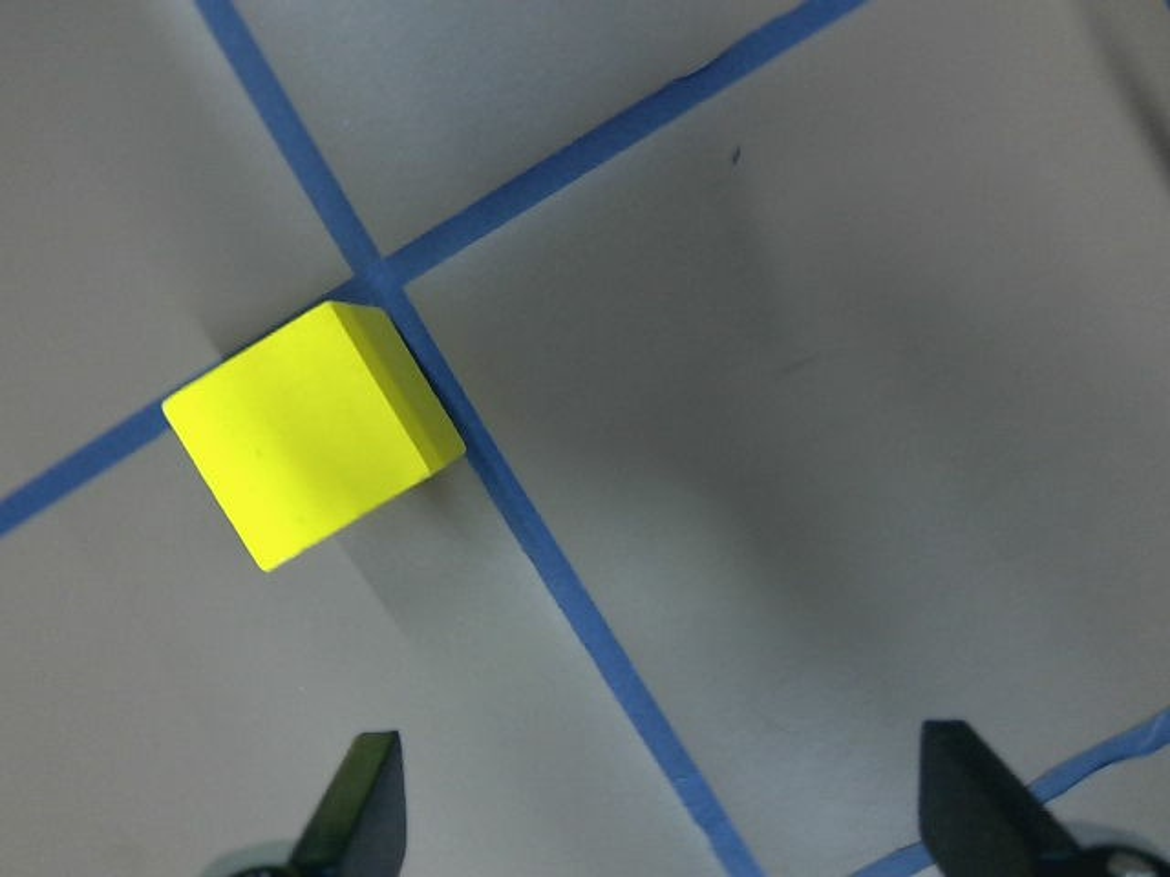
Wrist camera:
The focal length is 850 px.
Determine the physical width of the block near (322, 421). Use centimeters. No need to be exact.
Around 6 centimeters.
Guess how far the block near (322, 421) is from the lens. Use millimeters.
Around 206 millimeters.
